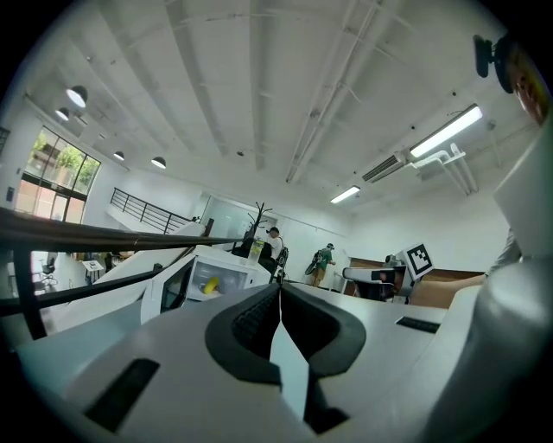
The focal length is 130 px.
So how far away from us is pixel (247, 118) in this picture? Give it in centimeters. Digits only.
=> 259.1
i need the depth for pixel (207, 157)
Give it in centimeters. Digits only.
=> 446.4
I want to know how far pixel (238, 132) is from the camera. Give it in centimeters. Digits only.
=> 314.5
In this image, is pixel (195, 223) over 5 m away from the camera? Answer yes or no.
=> No
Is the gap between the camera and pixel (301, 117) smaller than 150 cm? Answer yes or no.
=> No
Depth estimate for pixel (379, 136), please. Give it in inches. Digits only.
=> 69.2
